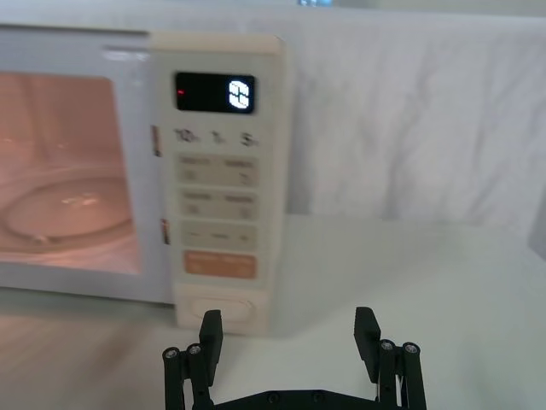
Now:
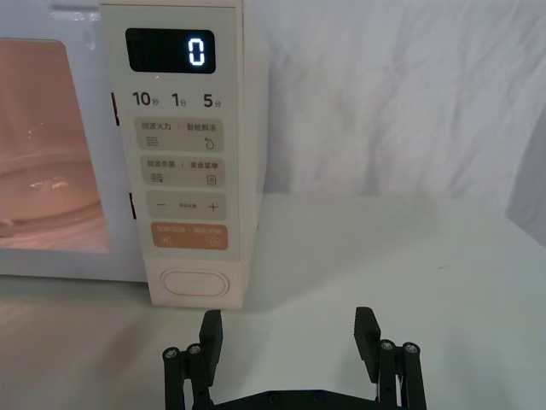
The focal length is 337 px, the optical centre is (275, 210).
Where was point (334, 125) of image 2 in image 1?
[356, 149]
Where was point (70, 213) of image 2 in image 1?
[100, 232]
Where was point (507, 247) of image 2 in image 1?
[530, 280]
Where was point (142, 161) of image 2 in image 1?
[179, 192]
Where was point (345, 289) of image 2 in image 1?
hidden
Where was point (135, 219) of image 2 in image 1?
[167, 244]
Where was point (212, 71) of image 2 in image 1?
[252, 112]
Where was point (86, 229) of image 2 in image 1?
[116, 248]
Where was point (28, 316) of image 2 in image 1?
[59, 332]
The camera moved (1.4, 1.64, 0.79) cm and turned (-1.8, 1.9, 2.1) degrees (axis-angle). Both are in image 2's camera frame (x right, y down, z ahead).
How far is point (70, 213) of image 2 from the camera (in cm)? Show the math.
In image 1: (100, 232)
Lens distortion: small
Corrected for the turn = (100, 232) rotated by (1.8, -1.9, -2.1) degrees = (87, 228)
Disparity in x = 87 - 70 = 17 px
Pixels from centre = 87 - 275 = -188 px
Depth = (focal length · move right - pixels from centre · move ahead) / disparity = (337 · 1.4 - (-188) · 0.79) / 17 = (471.8 - (-148.52)) / 17 = 620.32 / 17 = 36.5 cm
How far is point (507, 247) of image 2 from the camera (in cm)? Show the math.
In image 1: (530, 280)
Lens distortion: small
Corrected for the turn = (530, 280) rotated by (1.8, -1.9, -2.1) degrees = (514, 259)
Disparity in y = 259 - 247 = 12 px
Pixels from centre = 259 - 210 = 49 px
Depth = (focal length · move down - pixels from centre · move ahead) / disparity = (337 · 1.64 - 49 · 0.79) / 12 = (552.68 - 38.71) / 12 = 513.97 / 12 = 42.8 cm
